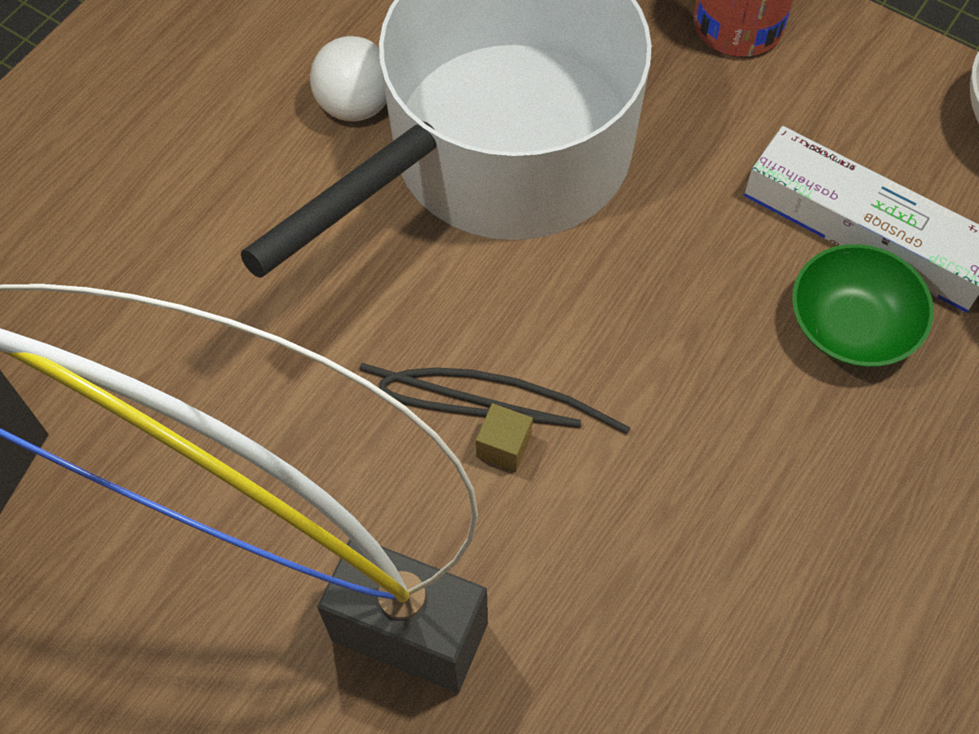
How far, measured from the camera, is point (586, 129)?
107.2 centimetres

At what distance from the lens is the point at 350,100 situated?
103.5 centimetres

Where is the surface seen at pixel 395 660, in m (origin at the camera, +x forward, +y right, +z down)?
(0.857, -0.061, 0.190)

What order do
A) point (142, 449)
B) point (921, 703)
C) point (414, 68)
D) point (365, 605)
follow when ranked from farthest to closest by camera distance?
point (414, 68) > point (142, 449) > point (921, 703) > point (365, 605)

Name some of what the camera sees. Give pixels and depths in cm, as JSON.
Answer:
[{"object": "pot", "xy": [495, 104], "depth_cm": 108.4}, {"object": "block", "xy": [503, 437], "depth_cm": 92.0}]

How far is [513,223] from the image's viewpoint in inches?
39.68

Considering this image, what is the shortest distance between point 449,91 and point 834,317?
36.2cm

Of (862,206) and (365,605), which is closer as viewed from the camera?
(365,605)

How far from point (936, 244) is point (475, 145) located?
14.35 inches

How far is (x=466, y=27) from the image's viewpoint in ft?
3.547

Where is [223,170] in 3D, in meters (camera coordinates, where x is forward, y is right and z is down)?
(1.061, -0.213, -0.158)

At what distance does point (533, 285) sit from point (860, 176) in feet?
0.863

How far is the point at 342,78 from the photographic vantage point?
1.027 meters

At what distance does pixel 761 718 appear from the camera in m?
0.863

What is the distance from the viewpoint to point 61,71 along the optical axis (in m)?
1.108

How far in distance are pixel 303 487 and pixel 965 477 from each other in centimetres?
49.5

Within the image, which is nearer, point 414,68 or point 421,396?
point 421,396

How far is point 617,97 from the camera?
3.558ft
